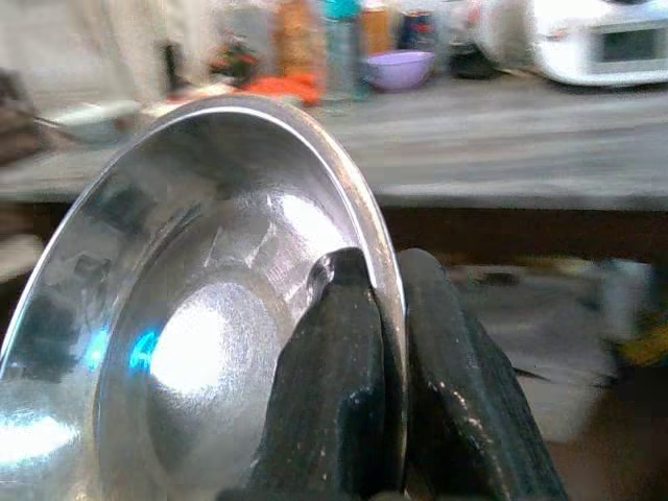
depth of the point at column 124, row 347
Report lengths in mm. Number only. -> 168
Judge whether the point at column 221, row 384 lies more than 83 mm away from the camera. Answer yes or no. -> yes
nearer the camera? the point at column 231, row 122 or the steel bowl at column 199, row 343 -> point at column 231, row 122
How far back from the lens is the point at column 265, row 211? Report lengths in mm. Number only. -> 149
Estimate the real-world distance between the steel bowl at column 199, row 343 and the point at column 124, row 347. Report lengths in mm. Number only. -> 39
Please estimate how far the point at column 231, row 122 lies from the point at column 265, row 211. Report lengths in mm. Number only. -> 35
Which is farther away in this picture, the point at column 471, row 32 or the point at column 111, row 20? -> point at column 111, row 20
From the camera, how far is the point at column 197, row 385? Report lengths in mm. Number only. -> 146
